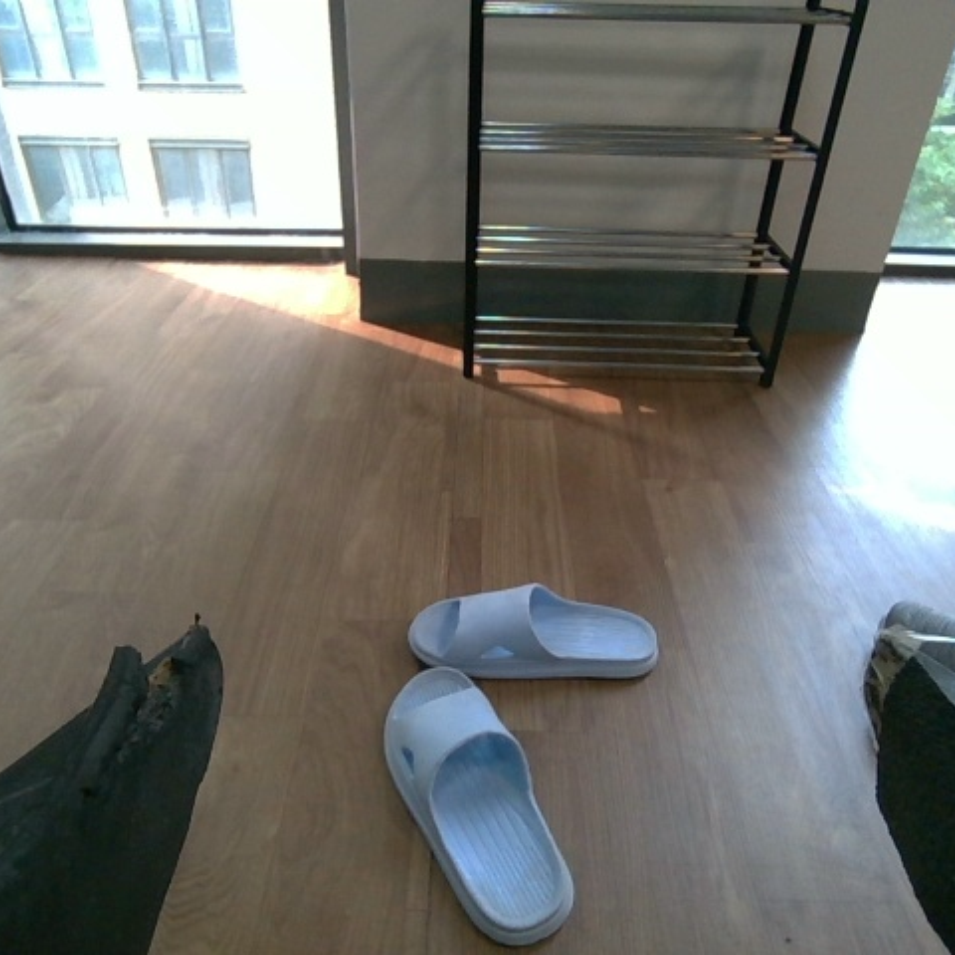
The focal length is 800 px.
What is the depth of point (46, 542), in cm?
92.7
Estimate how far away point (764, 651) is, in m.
0.79
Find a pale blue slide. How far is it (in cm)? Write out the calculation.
Location: (458, 766)
Endpoints: (426, 836), (530, 779)
Span in pixels = sqrt((530 - 426)^2 + (836 - 779)^2) = 119 px
Real span: about 9.4 cm
Depth = focal length * real span / span in pixels = 800 * 9.4 / 119 = 63.2 cm
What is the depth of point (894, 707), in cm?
9.2
